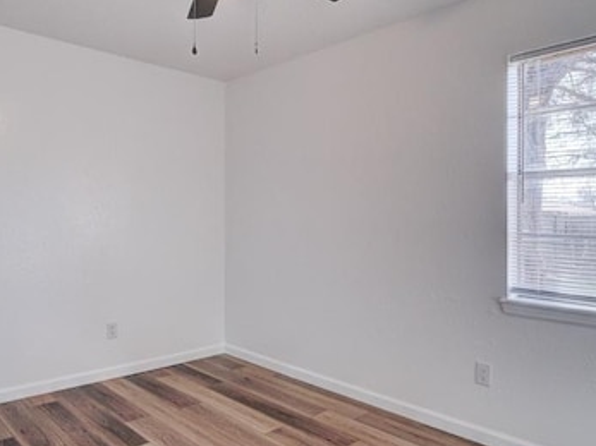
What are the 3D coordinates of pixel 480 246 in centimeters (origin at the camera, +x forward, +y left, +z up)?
(274, -99, -13)

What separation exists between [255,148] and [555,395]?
270 cm

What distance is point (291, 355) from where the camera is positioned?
376 centimetres

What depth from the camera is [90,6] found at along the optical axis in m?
2.70

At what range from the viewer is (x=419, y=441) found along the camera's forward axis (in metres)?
2.72

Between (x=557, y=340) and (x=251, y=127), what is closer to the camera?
(x=557, y=340)

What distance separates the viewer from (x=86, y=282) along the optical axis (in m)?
3.39

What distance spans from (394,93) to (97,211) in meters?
2.26

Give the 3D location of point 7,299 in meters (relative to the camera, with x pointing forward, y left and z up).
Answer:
(3.01, 1.93, -0.51)

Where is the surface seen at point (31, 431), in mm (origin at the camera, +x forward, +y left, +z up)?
(2608, 1532, -1196)

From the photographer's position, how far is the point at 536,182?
2601mm

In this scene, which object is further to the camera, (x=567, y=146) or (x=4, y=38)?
(x=4, y=38)

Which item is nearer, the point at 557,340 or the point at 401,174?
the point at 557,340

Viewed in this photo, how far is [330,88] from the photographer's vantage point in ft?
11.4

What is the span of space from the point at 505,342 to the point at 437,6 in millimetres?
1929

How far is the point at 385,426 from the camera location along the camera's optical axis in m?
2.90

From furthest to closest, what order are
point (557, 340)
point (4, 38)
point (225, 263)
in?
1. point (225, 263)
2. point (4, 38)
3. point (557, 340)

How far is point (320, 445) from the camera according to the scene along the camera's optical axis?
2.63 meters

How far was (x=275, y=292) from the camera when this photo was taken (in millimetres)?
3894

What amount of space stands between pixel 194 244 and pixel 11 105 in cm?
177

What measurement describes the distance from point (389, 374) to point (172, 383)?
5.10ft

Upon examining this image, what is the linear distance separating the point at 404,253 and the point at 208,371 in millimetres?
1839

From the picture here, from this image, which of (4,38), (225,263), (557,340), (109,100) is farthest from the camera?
(225,263)
